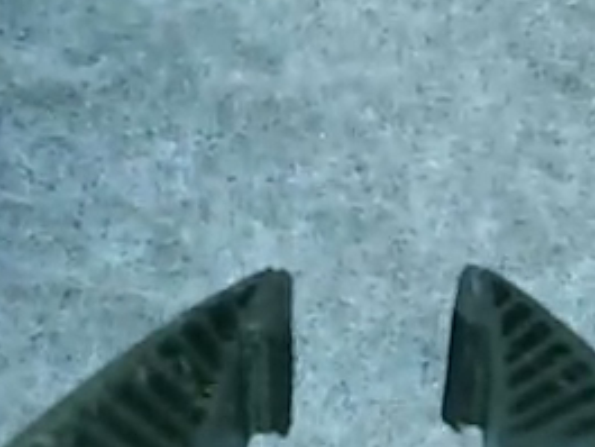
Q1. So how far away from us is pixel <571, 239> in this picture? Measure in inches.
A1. Approximately 7.3 in

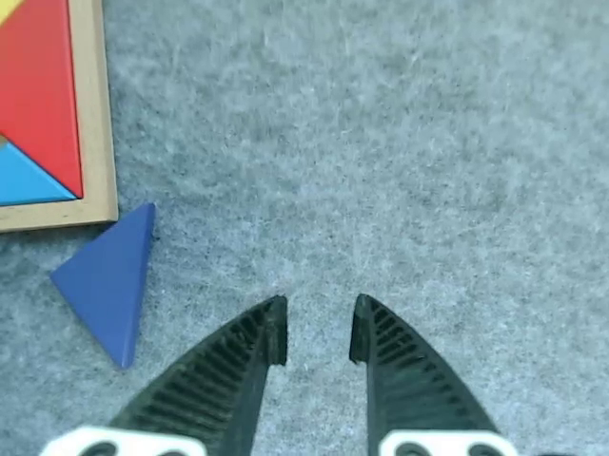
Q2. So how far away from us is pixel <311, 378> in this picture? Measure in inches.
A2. Approximately 6.8 in

